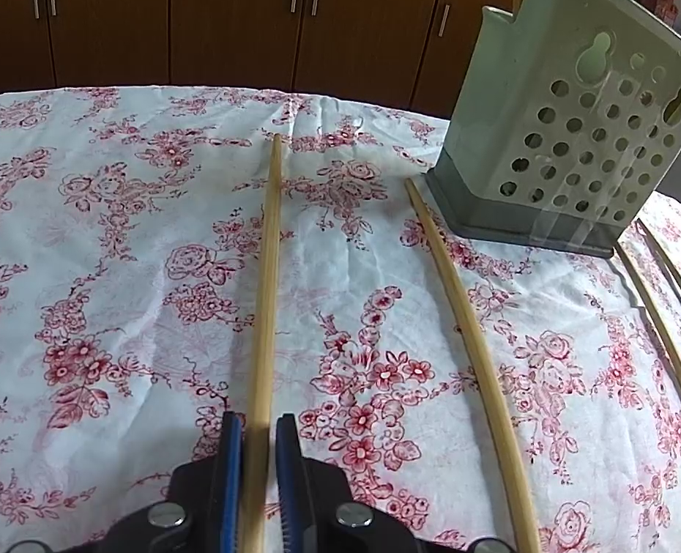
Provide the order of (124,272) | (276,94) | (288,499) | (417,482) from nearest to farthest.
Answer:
(288,499) < (417,482) < (124,272) < (276,94)

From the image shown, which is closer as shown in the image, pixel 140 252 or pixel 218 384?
pixel 218 384

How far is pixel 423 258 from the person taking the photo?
0.201m

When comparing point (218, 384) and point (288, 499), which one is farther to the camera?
point (218, 384)

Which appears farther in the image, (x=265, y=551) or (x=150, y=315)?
(x=150, y=315)

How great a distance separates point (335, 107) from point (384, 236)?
0.136 metres

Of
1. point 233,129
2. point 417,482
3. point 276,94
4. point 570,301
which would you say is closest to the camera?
point 417,482

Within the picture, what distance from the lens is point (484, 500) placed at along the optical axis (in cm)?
12.6

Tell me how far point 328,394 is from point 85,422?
77 mm

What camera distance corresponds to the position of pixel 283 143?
24.7 centimetres

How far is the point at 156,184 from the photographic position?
0.199 meters

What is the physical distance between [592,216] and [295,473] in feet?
0.724

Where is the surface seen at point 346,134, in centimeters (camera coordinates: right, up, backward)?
(0.6, 8.8, -27.0)

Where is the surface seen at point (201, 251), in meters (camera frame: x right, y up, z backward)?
(-0.055, 0.010, -0.173)

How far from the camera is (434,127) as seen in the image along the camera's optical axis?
12.30 inches

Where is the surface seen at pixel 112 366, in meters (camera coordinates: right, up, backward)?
(-0.072, -0.028, -0.127)

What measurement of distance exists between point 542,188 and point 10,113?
0.328 m

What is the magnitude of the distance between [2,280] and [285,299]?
0.371 ft

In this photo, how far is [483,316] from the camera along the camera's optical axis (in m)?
0.185

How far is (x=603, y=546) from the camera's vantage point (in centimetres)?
12.0

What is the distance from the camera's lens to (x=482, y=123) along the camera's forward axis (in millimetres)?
198

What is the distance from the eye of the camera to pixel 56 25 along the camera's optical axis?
0.988 metres

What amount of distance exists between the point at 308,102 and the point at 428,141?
8.5 cm
